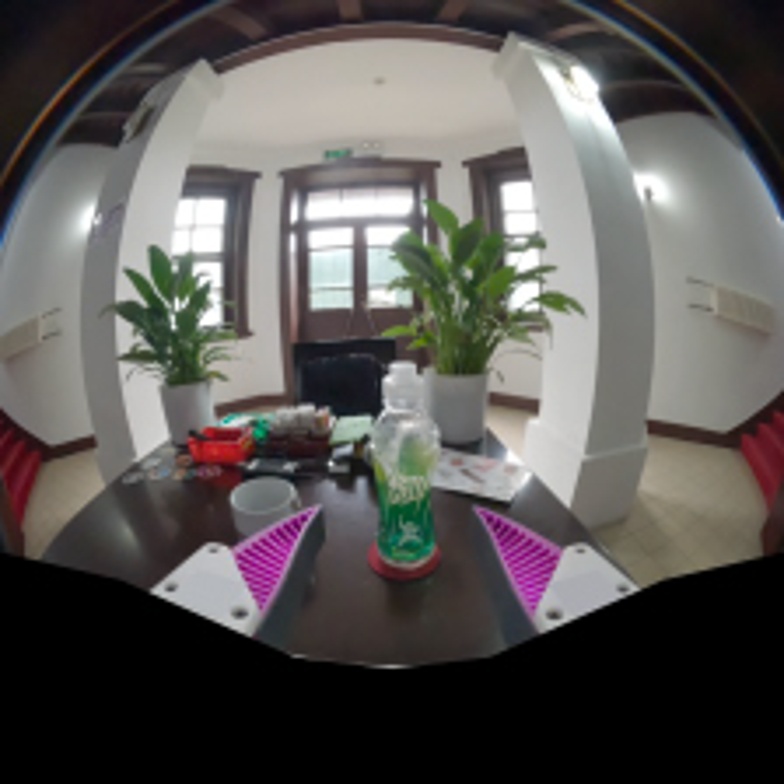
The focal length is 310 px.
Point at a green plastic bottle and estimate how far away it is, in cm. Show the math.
Position in the image: (404, 439)
Opposite edges: (376, 465), (435, 465)
Size in the image = 435 - 376 = 59 px
Physical size ~ 5.6 cm
Distance from the camera = focal length * physical size / size in the image = 310 * 5.6 / 59 = 29.4 cm
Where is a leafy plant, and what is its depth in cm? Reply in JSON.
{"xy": [467, 292], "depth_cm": 66.5}
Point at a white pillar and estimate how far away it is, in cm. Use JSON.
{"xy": [589, 442], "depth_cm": 108.3}
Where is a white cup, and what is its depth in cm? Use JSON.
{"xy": [253, 495], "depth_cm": 34.7}
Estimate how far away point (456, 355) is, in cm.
68.7
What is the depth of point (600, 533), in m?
1.12
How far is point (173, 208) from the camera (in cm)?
112.8
